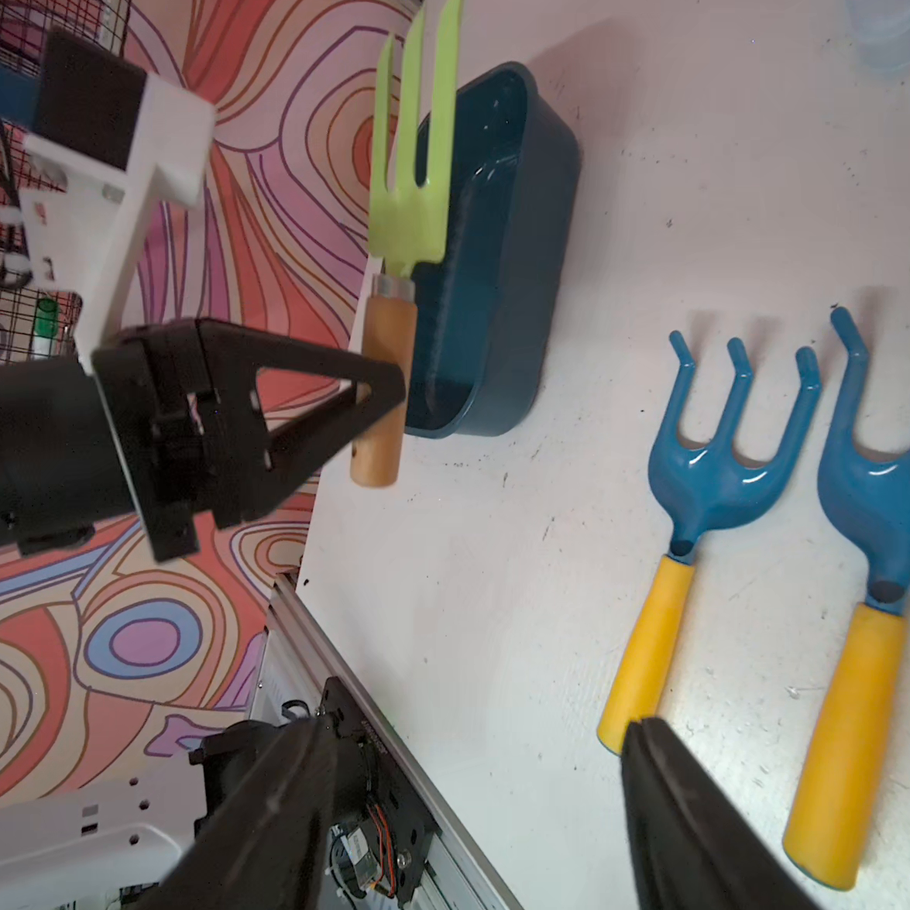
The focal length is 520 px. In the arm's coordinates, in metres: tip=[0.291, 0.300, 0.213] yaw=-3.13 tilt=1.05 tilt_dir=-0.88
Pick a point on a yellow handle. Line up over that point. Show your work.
Yellow handle: at (824, 842)
Going straight down, the gripper lands at: (834, 672)
Gap right in the picture ≈ -0.007 m
Gap up in the picture ≈ -0.057 m
Picture right, in the arm's axes = (cos(yaw), sin(yaw)) = (cos(-3.13), sin(-3.13)) = (-1.000, -0.012)
Picture up, in the arm's axes = (-sin(yaw), cos(yaw)) = (0.012, -1.000)
Move = gap right × picture right + gap up × picture up = -0.007 × (-1.000, -0.012) + (-0.057) × (0.012, -1.000) = (0.006, 0.057) m
Goal = tip + move = (0.291, 0.300) + (0.006, 0.057) = (0.297, 0.357) m
Length of the move = √(0.006² + 0.057²) = 0.057 m
Lined up to begin with (within 0.02 m)? 0.057 ≥ 0.02, so no
